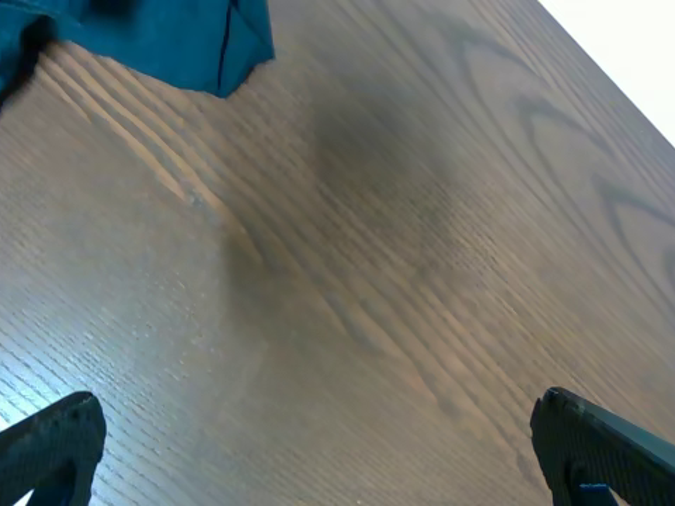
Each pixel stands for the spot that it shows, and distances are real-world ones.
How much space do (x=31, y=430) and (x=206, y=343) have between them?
0.212 m

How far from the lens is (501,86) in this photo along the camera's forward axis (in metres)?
0.389

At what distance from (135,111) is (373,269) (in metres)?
0.188

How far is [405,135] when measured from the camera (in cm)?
35.0

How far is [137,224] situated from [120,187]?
0.025 meters

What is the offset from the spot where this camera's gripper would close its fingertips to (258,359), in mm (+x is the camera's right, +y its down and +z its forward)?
(-46, 34, 194)

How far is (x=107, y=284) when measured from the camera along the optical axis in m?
0.264

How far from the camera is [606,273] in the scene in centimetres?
40.2

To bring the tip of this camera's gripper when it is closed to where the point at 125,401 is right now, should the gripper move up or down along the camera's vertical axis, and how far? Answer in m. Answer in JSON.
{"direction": "down", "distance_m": 0.052}

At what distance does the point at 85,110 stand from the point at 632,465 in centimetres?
30.7

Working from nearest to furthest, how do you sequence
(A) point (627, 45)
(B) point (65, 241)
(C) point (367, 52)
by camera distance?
1. (B) point (65, 241)
2. (C) point (367, 52)
3. (A) point (627, 45)

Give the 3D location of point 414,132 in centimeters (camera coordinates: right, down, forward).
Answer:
(5.8, -9.2, 35.2)

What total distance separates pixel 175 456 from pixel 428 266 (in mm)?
211

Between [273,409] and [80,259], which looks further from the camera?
[273,409]

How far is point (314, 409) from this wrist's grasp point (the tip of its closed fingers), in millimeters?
214

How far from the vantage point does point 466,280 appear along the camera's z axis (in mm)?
351

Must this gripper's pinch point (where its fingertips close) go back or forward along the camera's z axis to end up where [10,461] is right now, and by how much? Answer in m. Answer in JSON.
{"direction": "back", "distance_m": 0.030}

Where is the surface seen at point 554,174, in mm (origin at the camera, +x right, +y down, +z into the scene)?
(186, -67, 396)

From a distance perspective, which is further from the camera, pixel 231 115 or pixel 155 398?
pixel 231 115

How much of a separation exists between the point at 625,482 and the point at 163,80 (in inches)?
12.05

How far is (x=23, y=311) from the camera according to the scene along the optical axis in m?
0.246

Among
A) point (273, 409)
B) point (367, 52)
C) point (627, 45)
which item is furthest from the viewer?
point (627, 45)

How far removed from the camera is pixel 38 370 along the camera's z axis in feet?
0.805

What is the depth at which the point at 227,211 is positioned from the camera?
29.4cm

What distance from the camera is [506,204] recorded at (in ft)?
1.228

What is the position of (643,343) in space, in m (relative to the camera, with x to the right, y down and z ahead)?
(0.268, 0.080, 0.407)

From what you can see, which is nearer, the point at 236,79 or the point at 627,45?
the point at 236,79
